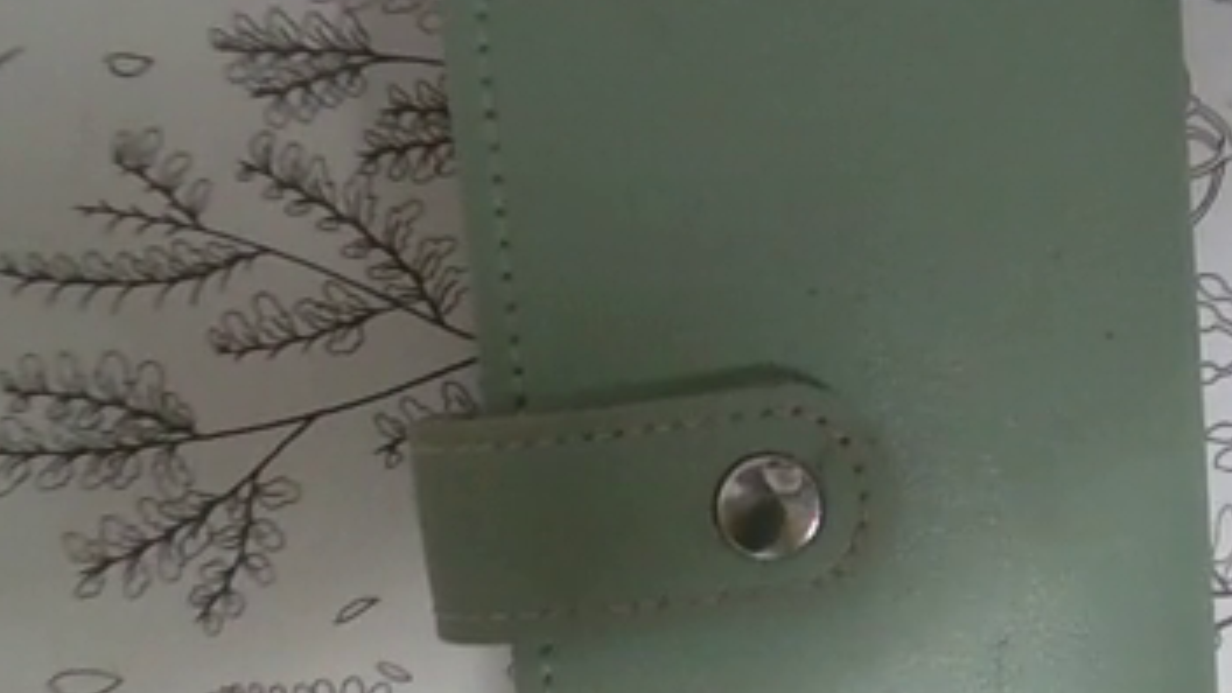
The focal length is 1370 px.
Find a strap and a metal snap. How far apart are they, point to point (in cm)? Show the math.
Strap: pixel (603, 526), depth: about 12.7 cm
Metal snap: pixel (764, 512), depth: about 12.8 cm
Offset in the image plane: about 1.5 cm
Depth offset = 12.8 - 12.7 = 0.1 cm
Straight-line distance = sqrt(offset in the image plane^2 + depth offset^2) = sqrt(1.5^2 + 0.1^2) = 1.5 cm
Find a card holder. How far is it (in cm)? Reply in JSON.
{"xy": [845, 421], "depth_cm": 12.8}
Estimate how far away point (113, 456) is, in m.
0.141
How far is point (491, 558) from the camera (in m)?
0.128
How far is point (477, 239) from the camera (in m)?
0.125
